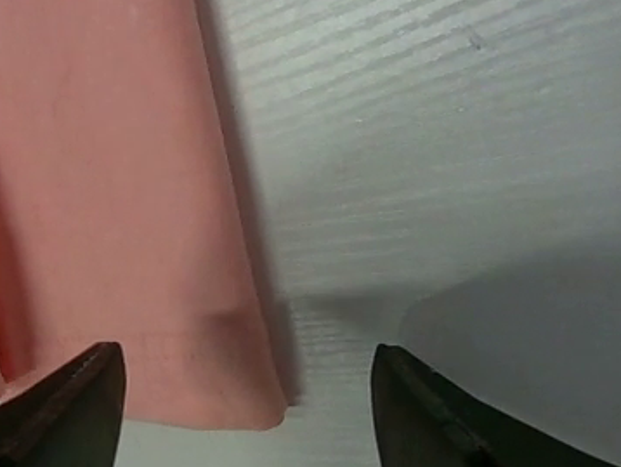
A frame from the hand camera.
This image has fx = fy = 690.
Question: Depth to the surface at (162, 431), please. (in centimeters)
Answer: Estimated at 18.8 centimeters.

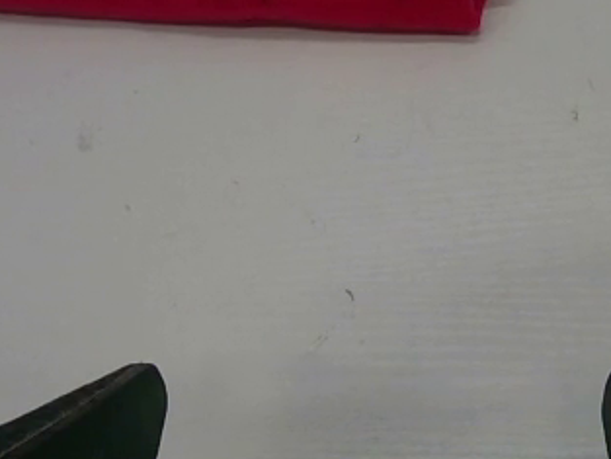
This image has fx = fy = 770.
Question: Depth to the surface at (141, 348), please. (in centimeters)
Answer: Estimated at 22.8 centimeters.

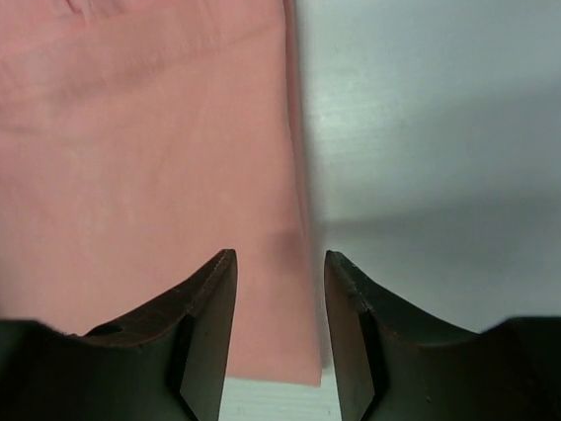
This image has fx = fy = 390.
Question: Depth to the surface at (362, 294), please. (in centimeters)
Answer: Estimated at 9.6 centimeters.

